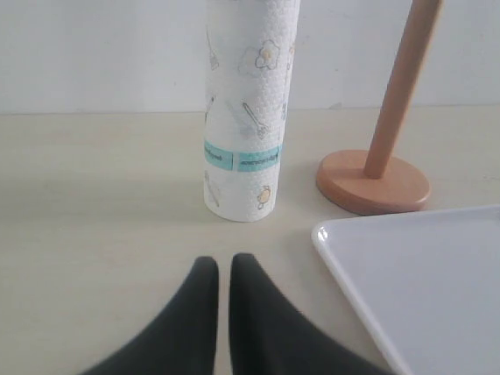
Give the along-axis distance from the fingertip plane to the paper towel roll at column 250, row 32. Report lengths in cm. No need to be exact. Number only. 27
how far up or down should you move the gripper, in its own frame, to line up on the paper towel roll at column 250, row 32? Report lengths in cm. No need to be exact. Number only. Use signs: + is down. -7
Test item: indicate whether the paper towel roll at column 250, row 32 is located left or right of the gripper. right
